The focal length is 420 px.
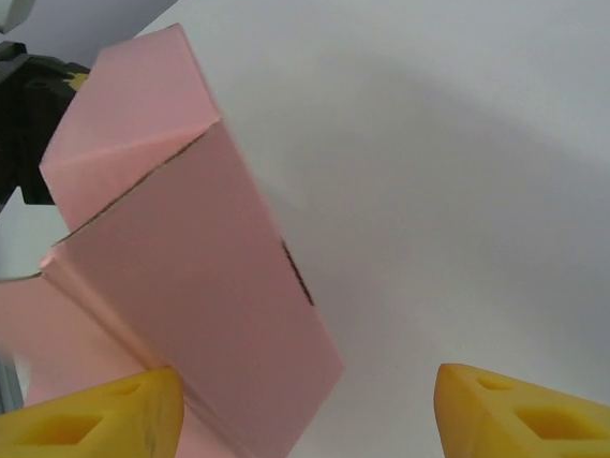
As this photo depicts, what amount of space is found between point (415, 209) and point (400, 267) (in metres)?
0.047

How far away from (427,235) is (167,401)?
24.5 centimetres

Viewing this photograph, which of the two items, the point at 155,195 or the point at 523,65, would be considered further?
the point at 523,65

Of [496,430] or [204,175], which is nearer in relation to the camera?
[496,430]

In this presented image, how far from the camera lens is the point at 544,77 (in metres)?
0.326

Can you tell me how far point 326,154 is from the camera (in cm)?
36.5

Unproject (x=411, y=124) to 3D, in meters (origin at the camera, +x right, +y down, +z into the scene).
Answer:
(0.089, -0.087, 0.349)

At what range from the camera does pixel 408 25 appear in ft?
1.326

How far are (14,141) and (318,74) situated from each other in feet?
0.974

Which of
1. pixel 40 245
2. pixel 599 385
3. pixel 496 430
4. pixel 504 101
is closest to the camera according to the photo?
pixel 496 430

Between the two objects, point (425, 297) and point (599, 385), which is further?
point (425, 297)

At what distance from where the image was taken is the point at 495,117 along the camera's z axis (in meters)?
0.325

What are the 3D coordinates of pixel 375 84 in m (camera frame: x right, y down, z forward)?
(0.065, -0.133, 0.383)

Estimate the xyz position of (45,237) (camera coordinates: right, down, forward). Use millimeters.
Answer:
(-284, 9, 455)

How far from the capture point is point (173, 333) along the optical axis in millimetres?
95

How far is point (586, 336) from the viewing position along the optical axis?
23.8cm

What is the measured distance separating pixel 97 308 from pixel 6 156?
0.446 feet

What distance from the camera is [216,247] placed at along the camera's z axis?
0.101 m

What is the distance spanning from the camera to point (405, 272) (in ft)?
0.958

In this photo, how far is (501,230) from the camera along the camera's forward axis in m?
0.283

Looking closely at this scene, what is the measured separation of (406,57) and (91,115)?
13.26 inches

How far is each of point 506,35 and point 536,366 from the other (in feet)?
0.906

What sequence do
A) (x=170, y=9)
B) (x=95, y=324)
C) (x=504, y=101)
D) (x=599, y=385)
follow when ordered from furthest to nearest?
1. (x=170, y=9)
2. (x=504, y=101)
3. (x=599, y=385)
4. (x=95, y=324)
